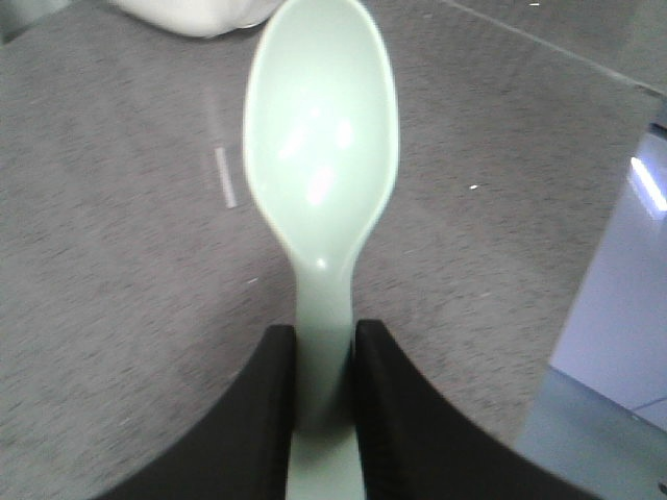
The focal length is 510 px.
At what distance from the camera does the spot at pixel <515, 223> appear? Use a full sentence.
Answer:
In this image, the depth of the spot at pixel <515, 223> is roughly 49.4 cm.
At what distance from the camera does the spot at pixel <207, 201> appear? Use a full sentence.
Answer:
In this image, the depth of the spot at pixel <207, 201> is roughly 48.1 cm.
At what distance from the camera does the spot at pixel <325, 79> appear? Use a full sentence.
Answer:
In this image, the depth of the spot at pixel <325, 79> is roughly 14.2 cm.
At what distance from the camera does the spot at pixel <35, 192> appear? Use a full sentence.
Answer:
In this image, the depth of the spot at pixel <35, 192> is roughly 47.1 cm.
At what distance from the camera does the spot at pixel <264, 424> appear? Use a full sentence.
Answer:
In this image, the depth of the spot at pixel <264, 424> is roughly 7.7 cm.
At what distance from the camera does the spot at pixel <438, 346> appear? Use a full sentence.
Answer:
In this image, the depth of the spot at pixel <438, 346> is roughly 42.6 cm.
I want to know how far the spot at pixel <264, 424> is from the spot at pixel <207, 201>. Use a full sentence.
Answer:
The 3D distance between the spot at pixel <264, 424> and the spot at pixel <207, 201> comes to 41.9 cm.
